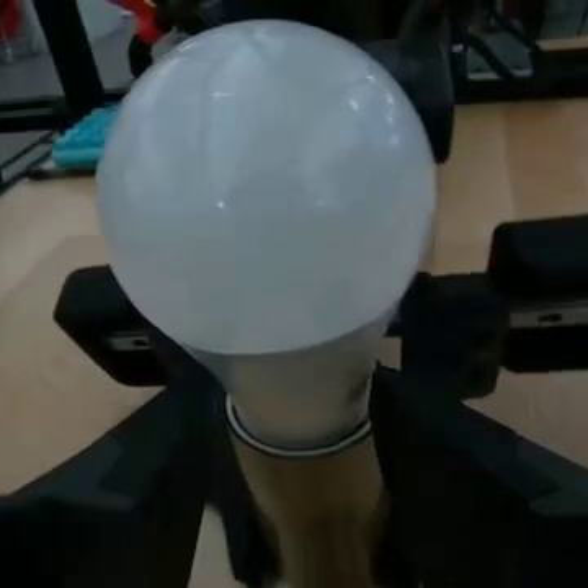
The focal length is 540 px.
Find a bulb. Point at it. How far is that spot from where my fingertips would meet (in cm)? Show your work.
Where the fingertips would meet: at (289, 388), depth ≈ 10.9 cm
Bulb: at (265, 170), depth ≈ 7.4 cm
Ahead = object depth − fingertip depth = 7.4 − 10.9 = -3.5 cm
Right of the fingertips ≈ -0.7 cm
Down from the fingertips ≈ -3.6 cm
Straight-line distance = √(ahead² + right² + down²) = √((-3.5)² + (-0.7)² + (-3.6)²) = 5.1 cm
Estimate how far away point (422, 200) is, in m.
0.080
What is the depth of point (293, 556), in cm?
13.9
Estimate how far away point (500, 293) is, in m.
0.158
